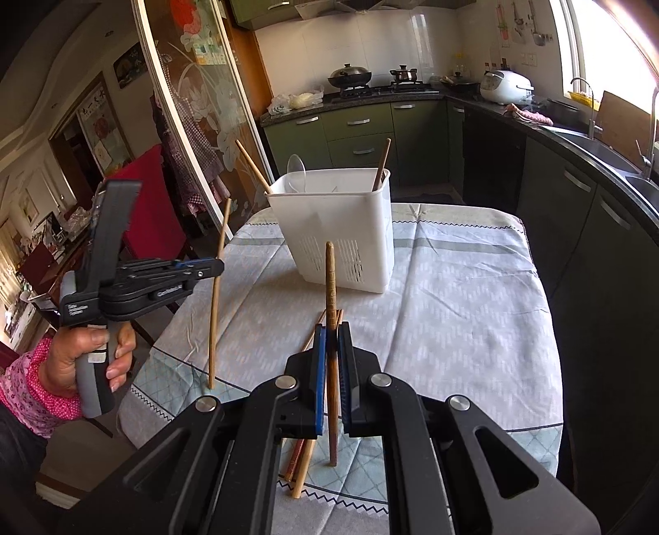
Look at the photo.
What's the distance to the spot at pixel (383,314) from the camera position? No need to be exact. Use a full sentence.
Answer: The depth of the spot at pixel (383,314) is 32 centimetres.
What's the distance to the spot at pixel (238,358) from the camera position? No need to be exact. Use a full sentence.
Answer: The depth of the spot at pixel (238,358) is 32 centimetres.
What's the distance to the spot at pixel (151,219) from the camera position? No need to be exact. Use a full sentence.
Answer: The depth of the spot at pixel (151,219) is 94 centimetres.
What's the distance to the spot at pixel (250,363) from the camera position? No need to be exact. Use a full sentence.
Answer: The depth of the spot at pixel (250,363) is 31 centimetres.
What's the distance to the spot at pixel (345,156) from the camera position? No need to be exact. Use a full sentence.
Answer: The depth of the spot at pixel (345,156) is 165 centimetres.
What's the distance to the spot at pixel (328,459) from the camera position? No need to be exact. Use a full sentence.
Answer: The depth of the spot at pixel (328,459) is 20 centimetres.
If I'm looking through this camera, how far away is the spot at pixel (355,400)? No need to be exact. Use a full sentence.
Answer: The range from the camera to the spot at pixel (355,400) is 7 centimetres.
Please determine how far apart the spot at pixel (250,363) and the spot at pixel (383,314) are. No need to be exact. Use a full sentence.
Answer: The spot at pixel (250,363) and the spot at pixel (383,314) are 19 centimetres apart.
